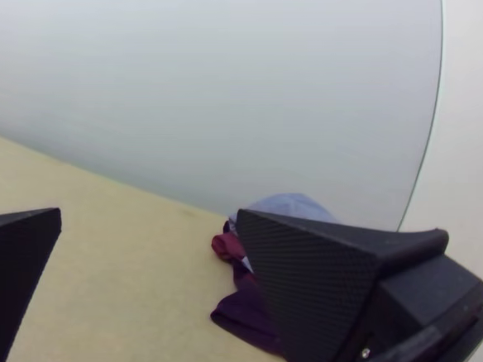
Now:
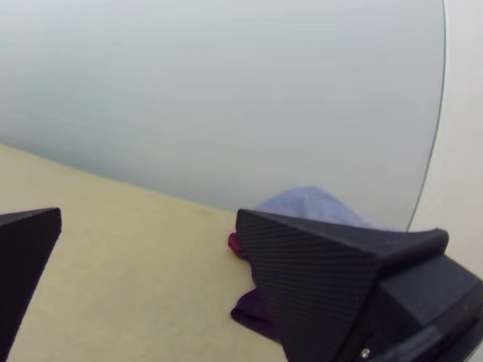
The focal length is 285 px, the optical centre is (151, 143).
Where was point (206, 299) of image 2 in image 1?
[186, 300]
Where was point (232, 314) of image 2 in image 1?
[212, 316]
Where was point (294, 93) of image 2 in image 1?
[286, 99]
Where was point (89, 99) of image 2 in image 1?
[81, 94]
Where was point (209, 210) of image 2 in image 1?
[194, 211]
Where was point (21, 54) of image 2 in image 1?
[16, 44]
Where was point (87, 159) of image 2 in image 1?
[75, 154]
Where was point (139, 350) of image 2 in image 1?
[118, 348]
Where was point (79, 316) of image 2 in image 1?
[61, 312]
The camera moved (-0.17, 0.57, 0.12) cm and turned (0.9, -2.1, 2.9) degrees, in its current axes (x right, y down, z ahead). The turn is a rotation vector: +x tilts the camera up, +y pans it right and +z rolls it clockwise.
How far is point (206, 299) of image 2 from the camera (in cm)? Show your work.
In image 1: (186, 300)
Lens distortion: too large to triangulate
Depth by eye ~ 27.8 cm
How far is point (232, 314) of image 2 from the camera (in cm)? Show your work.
In image 1: (212, 316)
Lens distortion: too large to triangulate
Depth by eye ~ 25.1 cm
